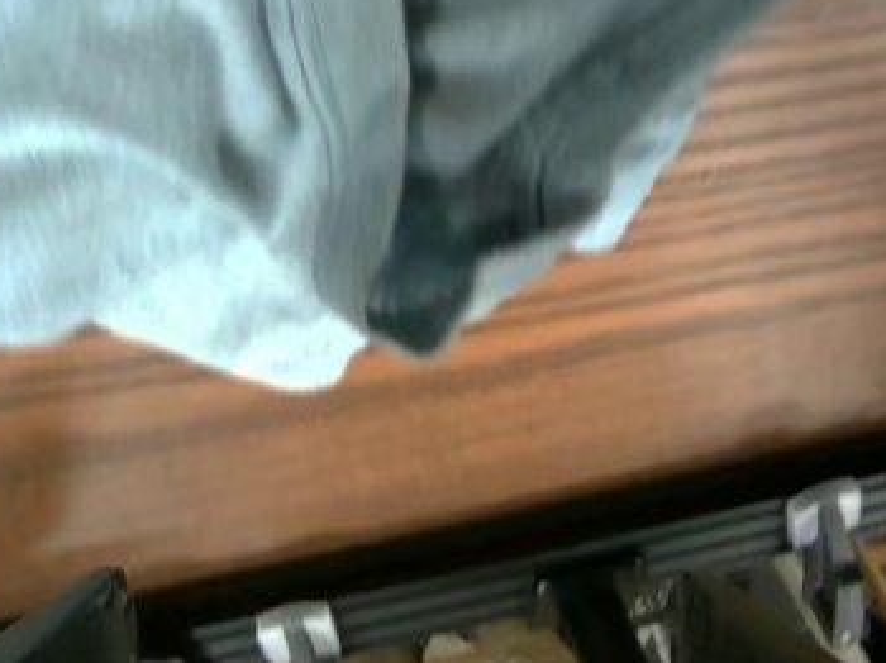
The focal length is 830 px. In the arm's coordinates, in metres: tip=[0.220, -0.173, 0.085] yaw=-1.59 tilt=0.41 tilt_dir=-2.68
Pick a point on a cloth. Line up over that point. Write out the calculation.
Cloth: pixel (226, 110)
Where the gripper would land: (311, 137)
Error right in the picture ~ -0.015 m
Error up in the picture ~ 0.008 m
Picture right, in the arm's axes = (cos(yaw), sin(yaw)) = (cos(-1.59), sin(-1.59)) = (-0.019, -1.000)
Picture up, in the arm's axes = (-sin(yaw), cos(yaw)) = (1.000, -0.019)
Move = error right * picture right + error up * picture up = -0.015 * (-0.019, -1.000) + 0.008 * (1.000, -0.019) = (0.008, 0.015) m
Target = tip + move = (0.220, -0.173) + (0.008, 0.015) = (0.228, -0.158) m
Length of the move = sqrt(0.008**2 + 0.015**2) = 0.017 m
Lined up already (within 0.02 m)? 0.017 < 0.02, so yes
